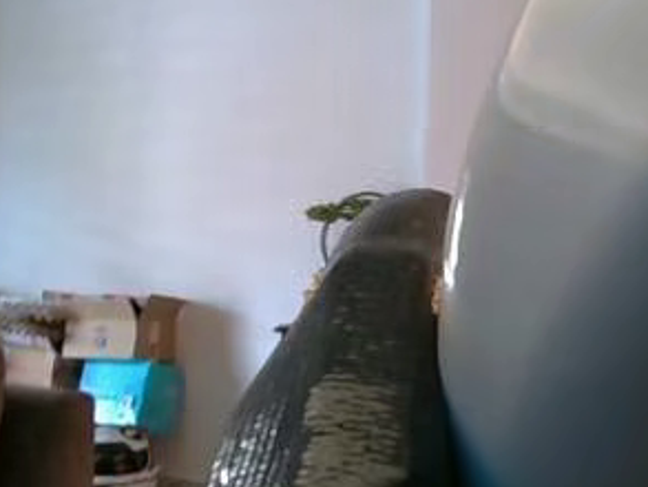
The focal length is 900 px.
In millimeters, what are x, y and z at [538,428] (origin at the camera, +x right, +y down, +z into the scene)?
(14, 12, 57)

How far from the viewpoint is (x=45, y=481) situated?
37.24 inches

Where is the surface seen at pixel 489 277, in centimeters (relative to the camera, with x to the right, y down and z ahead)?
(1.1, 0.2, 5.9)

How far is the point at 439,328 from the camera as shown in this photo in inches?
2.54

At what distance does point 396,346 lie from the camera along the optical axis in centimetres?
6.3

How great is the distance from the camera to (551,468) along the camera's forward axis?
0.189ft

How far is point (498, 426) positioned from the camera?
5.9 cm

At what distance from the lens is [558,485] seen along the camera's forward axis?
0.190 feet

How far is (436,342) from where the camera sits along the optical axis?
6.5cm

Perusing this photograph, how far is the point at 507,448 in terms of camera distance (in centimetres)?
5.9

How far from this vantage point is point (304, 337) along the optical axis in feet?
0.220
